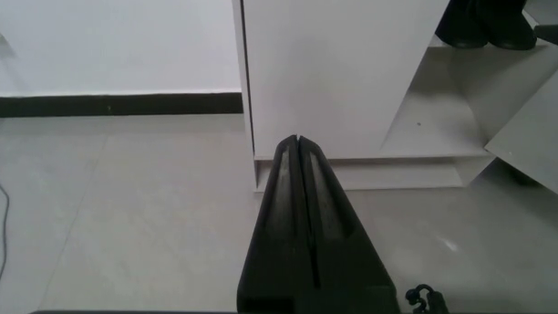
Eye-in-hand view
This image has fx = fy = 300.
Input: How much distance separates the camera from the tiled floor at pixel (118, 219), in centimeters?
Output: Approximately 55.9 centimeters
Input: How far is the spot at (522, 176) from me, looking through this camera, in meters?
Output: Approximately 0.632 meters
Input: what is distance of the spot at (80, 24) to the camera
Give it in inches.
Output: Approximately 20.9 inches
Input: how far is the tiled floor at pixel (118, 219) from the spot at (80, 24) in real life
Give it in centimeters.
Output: Approximately 36.3 centimeters
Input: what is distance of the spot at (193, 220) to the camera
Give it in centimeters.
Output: Approximately 56.4 centimeters
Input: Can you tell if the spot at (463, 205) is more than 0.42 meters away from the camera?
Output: Yes
